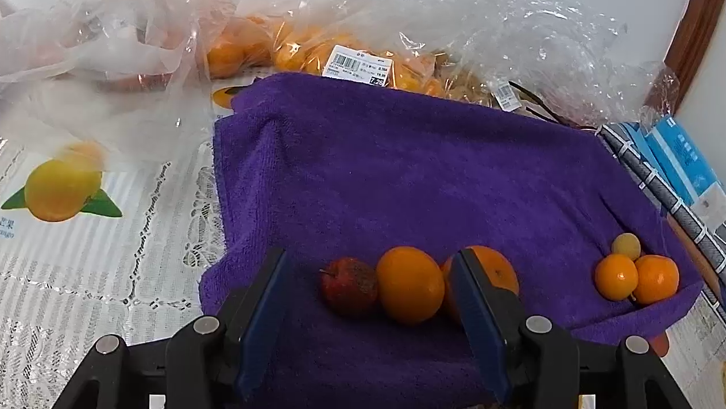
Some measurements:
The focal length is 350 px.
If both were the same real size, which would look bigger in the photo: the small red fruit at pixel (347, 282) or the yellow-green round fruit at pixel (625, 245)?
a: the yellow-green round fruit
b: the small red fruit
b
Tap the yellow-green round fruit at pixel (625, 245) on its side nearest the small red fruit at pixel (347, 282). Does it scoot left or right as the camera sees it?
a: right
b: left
a
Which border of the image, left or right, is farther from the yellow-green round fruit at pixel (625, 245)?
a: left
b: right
a
